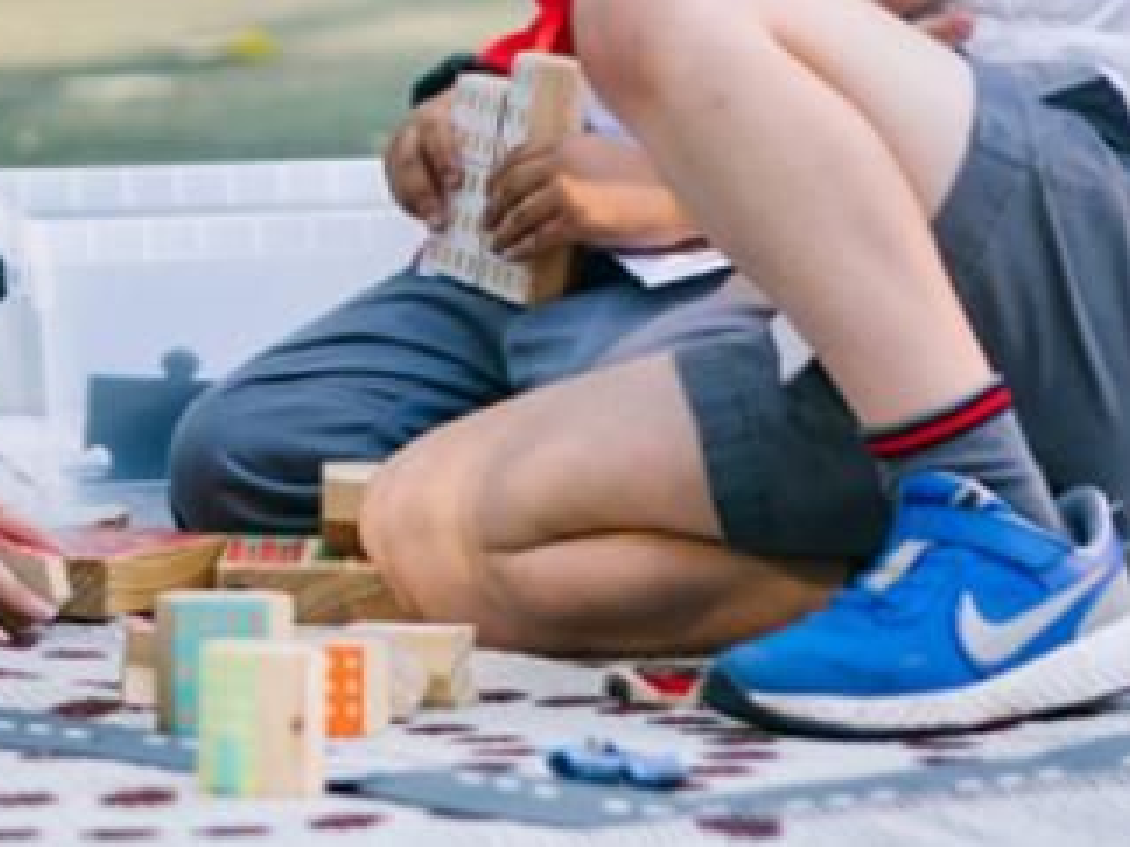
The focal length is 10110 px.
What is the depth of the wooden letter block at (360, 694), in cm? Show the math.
Edges: (355, 632), (359, 739)
True size: about 6.4 cm
Size in the image = sqrt((359 - 355)^2 + (739 - 632)^2) = 107 px
Distance = focal length * true size / size in the image = 10110 * 6.4 / 107 = 604.7 cm
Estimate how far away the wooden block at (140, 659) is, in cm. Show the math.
Edges: (139, 616), (138, 709)
True size: about 5.7 cm
Size in the image = sqrt((139 - 138)^2 + (709 - 616)^2) = 93 px
Distance = focal length * true size / size in the image = 10110 * 5.7 / 93 = 619.6 cm
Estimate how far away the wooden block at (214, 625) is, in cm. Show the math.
Edges: (191, 589), (191, 738)
True size: about 8.8 cm
Size in the image = 738 - 589 = 149 px
Distance = focal length * true size / size in the image = 10110 * 8.8 / 149 = 597.1 cm
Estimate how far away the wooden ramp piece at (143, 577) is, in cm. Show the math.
Edges: (65, 546), (226, 546)
True size: about 10.8 cm
Size in the image = 226 - 65 = 161 px
Distance = focal length * true size / size in the image = 10110 * 10.8 / 161 = 678.2 cm
